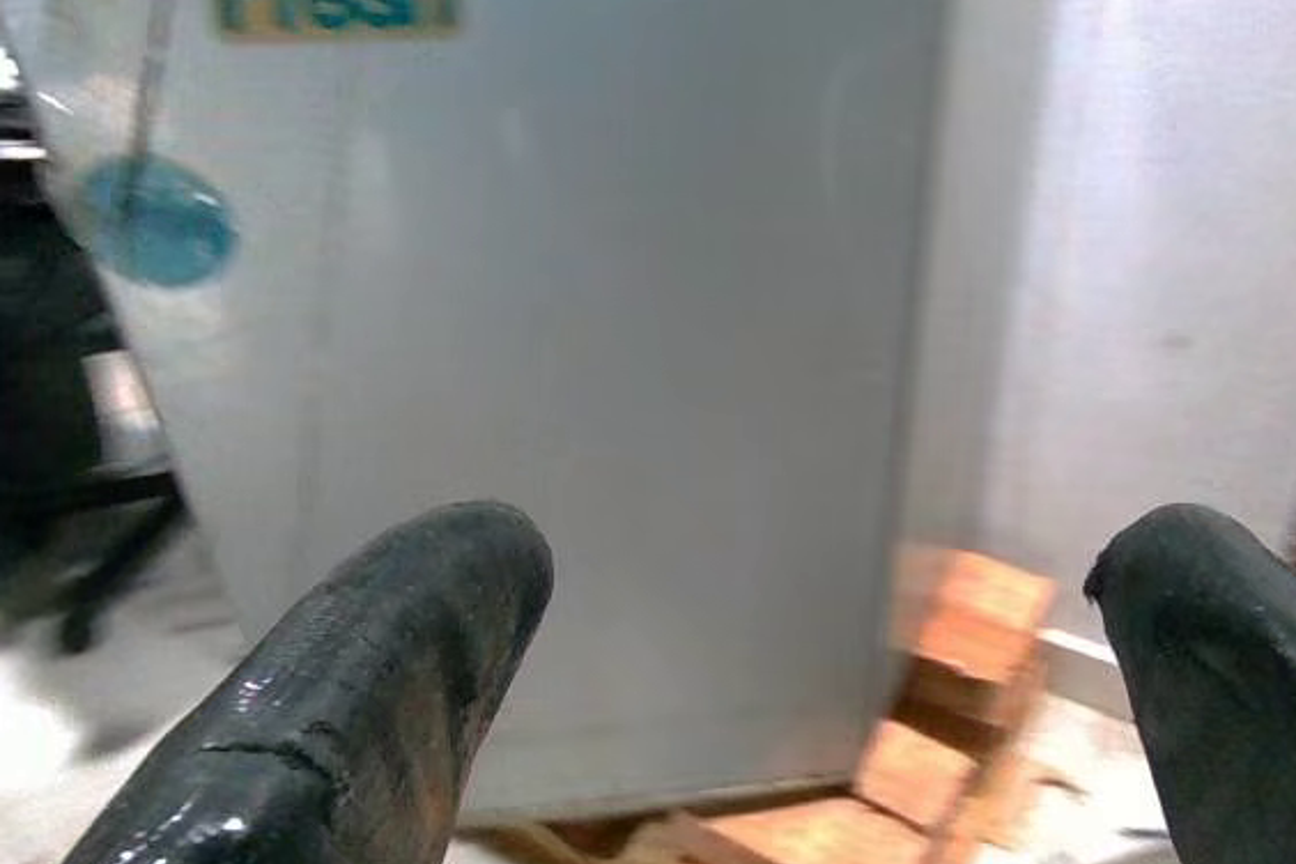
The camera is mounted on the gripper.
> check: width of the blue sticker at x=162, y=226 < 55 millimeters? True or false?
false
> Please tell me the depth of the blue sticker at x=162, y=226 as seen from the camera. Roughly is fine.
about 474 millimeters
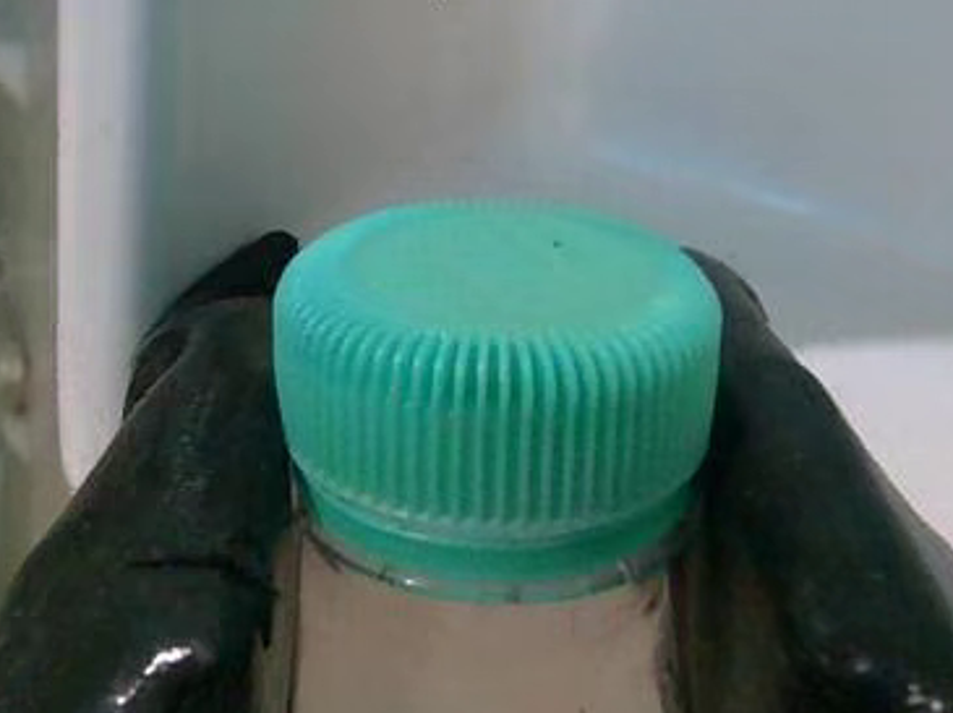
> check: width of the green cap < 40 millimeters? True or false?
true
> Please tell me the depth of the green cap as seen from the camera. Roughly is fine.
about 62 millimeters
